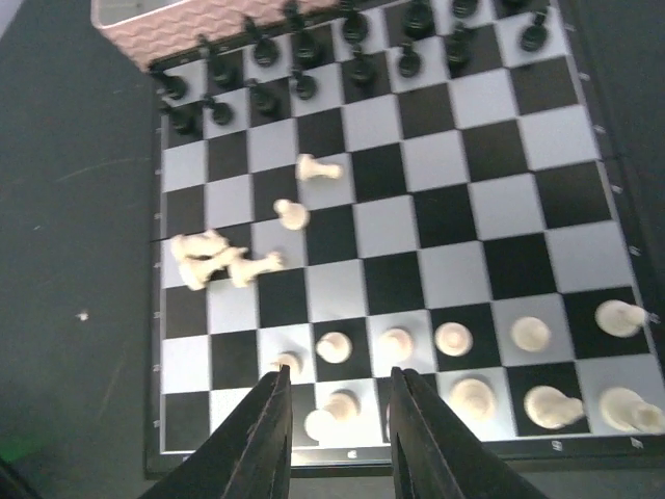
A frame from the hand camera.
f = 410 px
<question>Is the board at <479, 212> at a distance of less than 60 mm from the tips of the gripper fingers? Format: JSON</question>
<answer>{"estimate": false}</answer>
<question>How far are the fingers' ends from the cream-white pawn at <619, 319> in mm? Format: JSON</question>
<answer>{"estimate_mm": 150}</answer>
